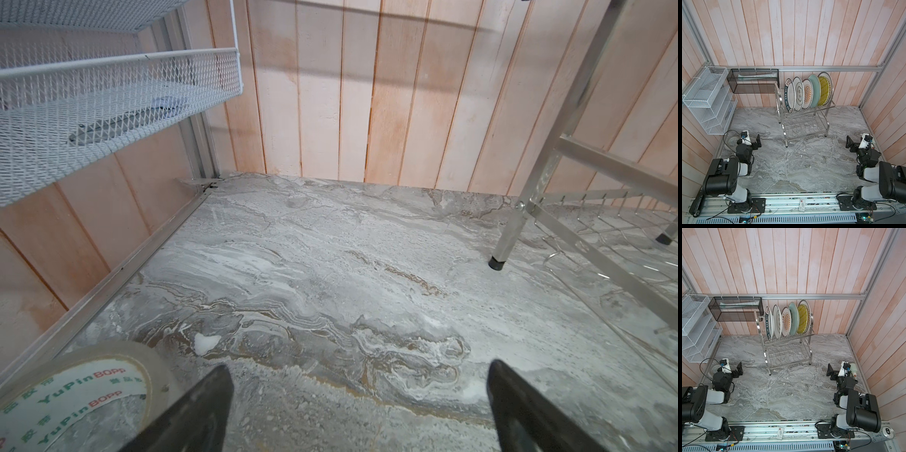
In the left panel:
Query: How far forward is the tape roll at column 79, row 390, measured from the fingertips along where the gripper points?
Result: About 4.2 cm.
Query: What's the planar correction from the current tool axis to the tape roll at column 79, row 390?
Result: 17.3 cm to the left and 6.7 cm down.
